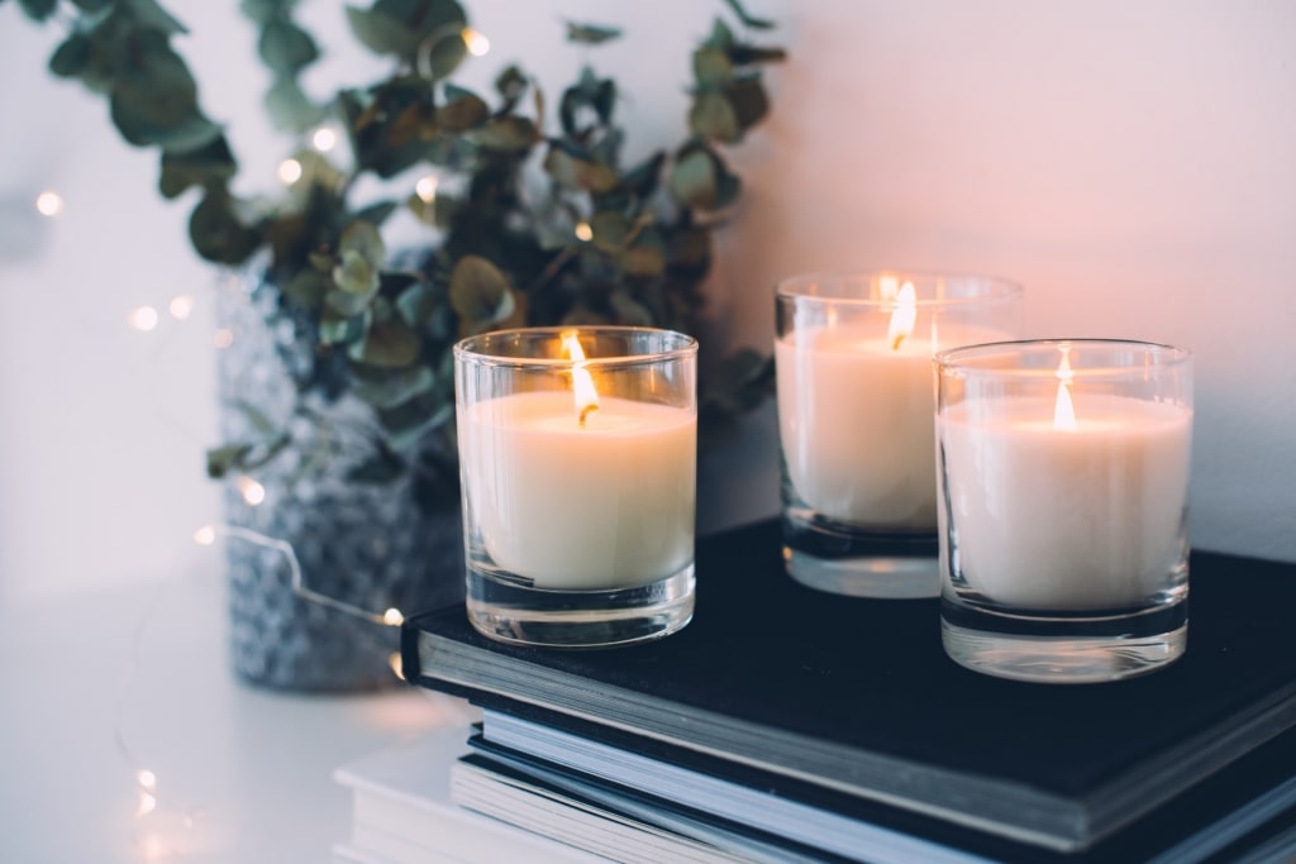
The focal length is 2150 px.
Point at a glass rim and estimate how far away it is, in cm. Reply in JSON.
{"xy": [1054, 344], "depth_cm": 63.9}
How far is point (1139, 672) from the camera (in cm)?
60.6
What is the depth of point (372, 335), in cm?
79.2
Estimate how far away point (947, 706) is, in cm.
59.1
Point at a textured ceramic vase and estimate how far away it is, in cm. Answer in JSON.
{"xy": [315, 519], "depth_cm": 86.0}
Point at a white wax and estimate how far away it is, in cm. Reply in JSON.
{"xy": [1067, 499], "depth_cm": 59.7}
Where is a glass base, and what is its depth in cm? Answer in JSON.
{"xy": [1066, 644], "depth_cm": 60.2}
